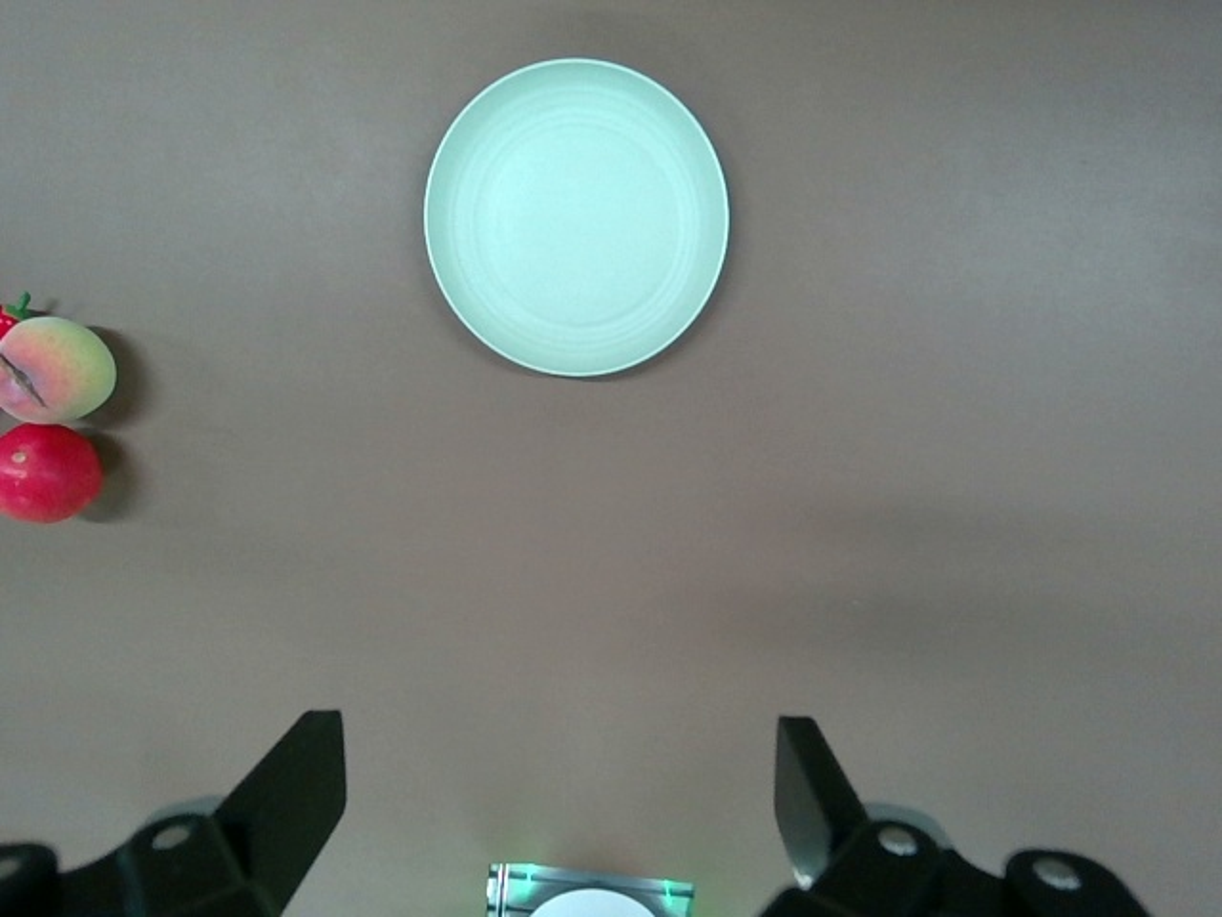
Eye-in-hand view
How about the mint green plate seen at (579, 205), does it exceed 10cm across? Reply YES or NO.
YES

Please give distance of the apple seen at (48, 463) from the mint green plate seen at (579, 205). [centimeters] A rough figure will do.
45cm

